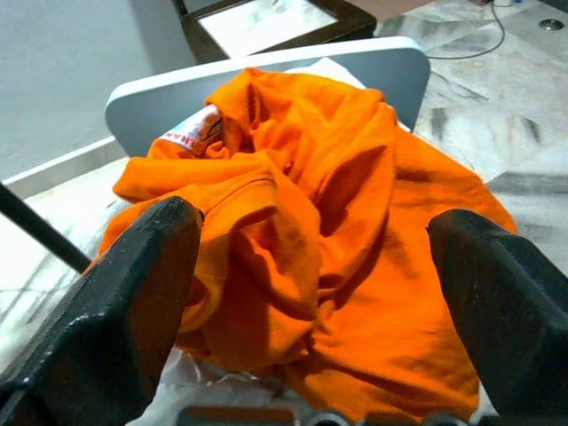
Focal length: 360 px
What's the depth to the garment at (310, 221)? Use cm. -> 21.4 cm.
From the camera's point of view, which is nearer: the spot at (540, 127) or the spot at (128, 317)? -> The spot at (128, 317).
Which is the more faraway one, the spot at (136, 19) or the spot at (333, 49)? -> The spot at (136, 19).
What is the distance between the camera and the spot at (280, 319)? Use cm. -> 20.1 cm.
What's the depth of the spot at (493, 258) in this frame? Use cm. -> 7.3 cm.
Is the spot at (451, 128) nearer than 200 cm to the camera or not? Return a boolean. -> True
